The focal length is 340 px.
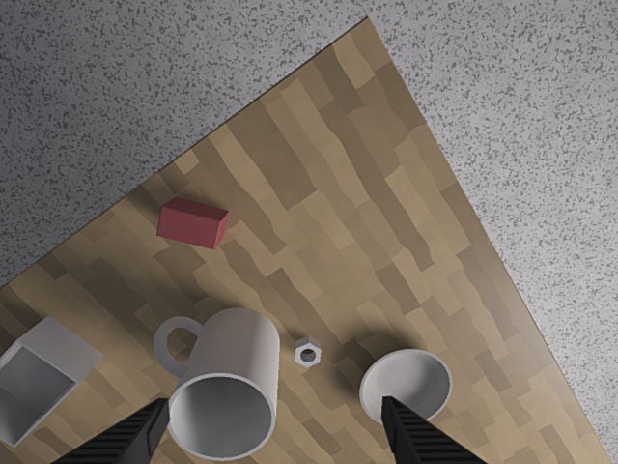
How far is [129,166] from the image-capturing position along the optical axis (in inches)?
35.97

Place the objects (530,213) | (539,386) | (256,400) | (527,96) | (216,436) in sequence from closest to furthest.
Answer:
(216,436) < (256,400) < (539,386) < (527,96) < (530,213)

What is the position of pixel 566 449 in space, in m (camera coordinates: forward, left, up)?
(0.425, -0.320, -0.269)

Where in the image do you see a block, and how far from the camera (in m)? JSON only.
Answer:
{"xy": [192, 222], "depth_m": 0.282}

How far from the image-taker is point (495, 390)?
1.294ft

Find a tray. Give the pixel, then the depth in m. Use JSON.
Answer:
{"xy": [40, 379], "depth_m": 0.357}

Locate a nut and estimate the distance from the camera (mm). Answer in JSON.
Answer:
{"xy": [308, 358], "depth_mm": 362}

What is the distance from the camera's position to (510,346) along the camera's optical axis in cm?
37.9

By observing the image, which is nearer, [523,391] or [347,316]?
[347,316]

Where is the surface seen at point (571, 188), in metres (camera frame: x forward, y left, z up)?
(0.993, -0.760, 0.127)

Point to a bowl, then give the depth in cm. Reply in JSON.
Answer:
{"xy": [407, 383], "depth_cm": 38.1}

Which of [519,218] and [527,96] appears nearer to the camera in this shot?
[527,96]

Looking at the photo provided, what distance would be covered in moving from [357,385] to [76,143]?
92.3 cm

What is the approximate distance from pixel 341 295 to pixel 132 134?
79.7cm

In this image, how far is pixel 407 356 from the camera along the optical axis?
369 millimetres

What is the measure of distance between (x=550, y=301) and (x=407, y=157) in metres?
1.076

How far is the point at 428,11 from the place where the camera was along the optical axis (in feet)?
2.779

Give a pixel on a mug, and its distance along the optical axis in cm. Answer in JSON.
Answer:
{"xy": [223, 402], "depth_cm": 33.0}

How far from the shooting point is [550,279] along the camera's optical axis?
107.3 centimetres

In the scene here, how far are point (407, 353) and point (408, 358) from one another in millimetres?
10

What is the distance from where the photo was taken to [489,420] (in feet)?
1.333

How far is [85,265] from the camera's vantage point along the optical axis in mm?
328
